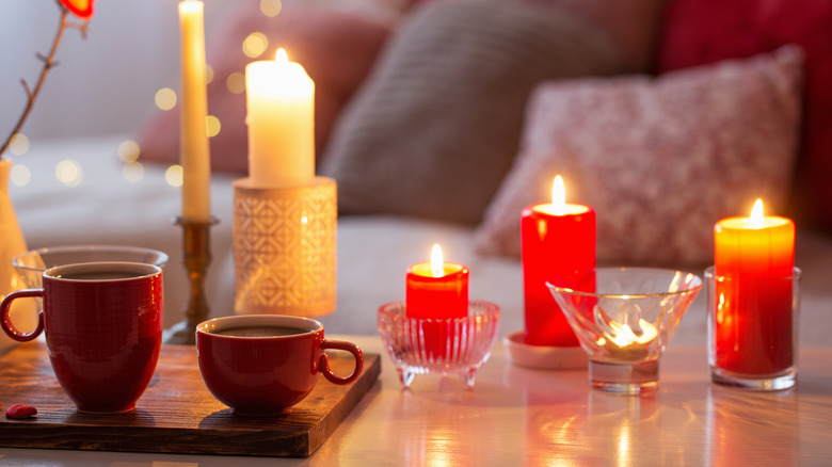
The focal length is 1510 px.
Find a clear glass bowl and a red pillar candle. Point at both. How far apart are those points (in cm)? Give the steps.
Clear glass bowl: pixel (627, 322), depth ≈ 126.2 cm
Red pillar candle: pixel (754, 295), depth ≈ 127.2 cm
Offset across the image ≈ 11.0 cm
Depth offset = 127.2 - 126.2 = 1.0 cm
Distance = √(offset across the image² + depth offset²) = √(11.0² + 1.0²) = 11.0 cm
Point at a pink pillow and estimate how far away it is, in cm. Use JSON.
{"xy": [657, 156], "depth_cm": 191.8}
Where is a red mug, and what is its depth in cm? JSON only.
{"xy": [267, 359], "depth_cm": 114.4}
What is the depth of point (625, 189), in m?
1.914
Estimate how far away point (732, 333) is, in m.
1.285
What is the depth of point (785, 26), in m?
2.028
